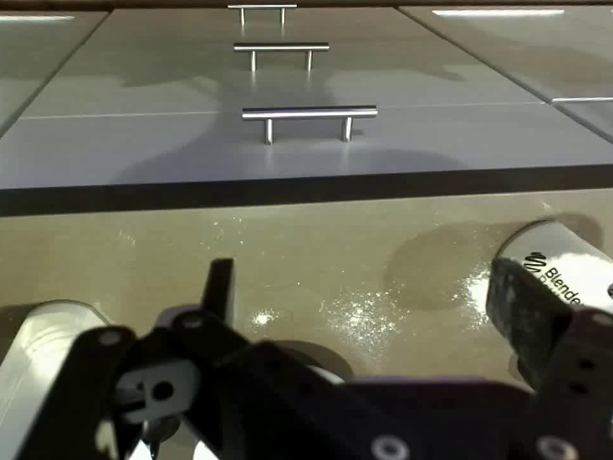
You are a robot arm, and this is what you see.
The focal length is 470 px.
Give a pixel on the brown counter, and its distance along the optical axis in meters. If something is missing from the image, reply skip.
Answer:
<306, 256>, 0.38 meters
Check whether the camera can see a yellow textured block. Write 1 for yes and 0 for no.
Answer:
0
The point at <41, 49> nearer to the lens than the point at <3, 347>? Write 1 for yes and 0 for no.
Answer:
0
